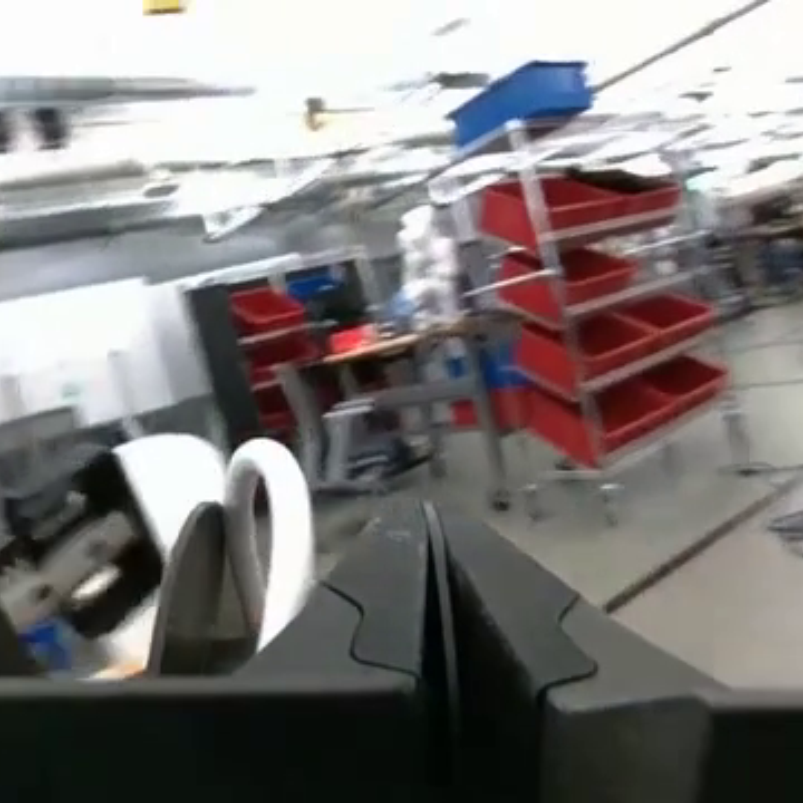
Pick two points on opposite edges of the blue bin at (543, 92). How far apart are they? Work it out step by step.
True span ≈ 59.0 cm
Edge pixels: (451, 117), (586, 78)
Apparent span = √((586 - 451)² + (117 - 78)²) = 141 px
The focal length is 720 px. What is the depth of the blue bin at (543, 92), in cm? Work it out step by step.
Depth = focal length × true span / apparent span = 720 × 59.0 / 141 = 301.3 cm
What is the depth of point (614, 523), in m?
3.043
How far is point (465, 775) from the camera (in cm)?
8.2
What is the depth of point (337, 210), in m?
5.804
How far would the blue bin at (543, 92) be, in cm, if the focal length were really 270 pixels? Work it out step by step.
Depth = focal length × true span / apparent span = 270 × 59.0 / 141 = 113.0 cm
